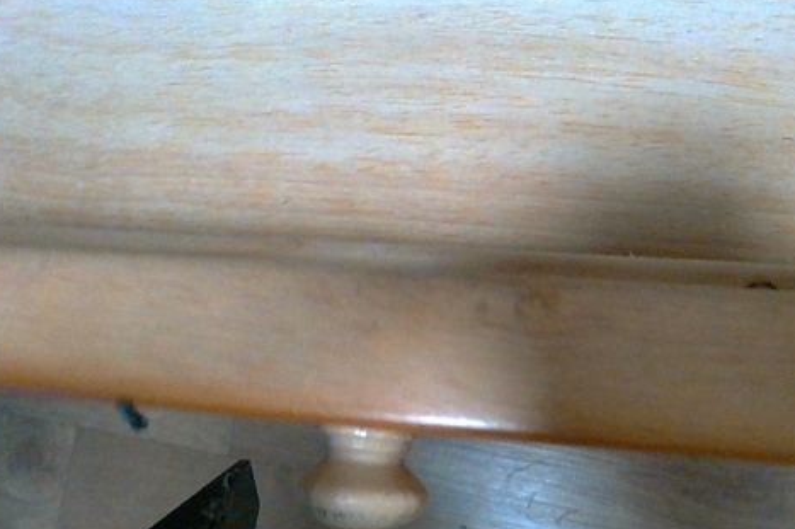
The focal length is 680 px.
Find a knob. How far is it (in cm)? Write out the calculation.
Pixel: (366, 477)
Edge pixels: (305, 478), (417, 478)
Apparent size = 417 − 305 = 112 px
Actual size ≈ 1.9 cm
Distance from the camera = focal length × actual size / apparent size = 680 × 1.9 / 112 = 11.5 cm
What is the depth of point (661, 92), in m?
0.16
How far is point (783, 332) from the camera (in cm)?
6.5
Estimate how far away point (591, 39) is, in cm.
16.2
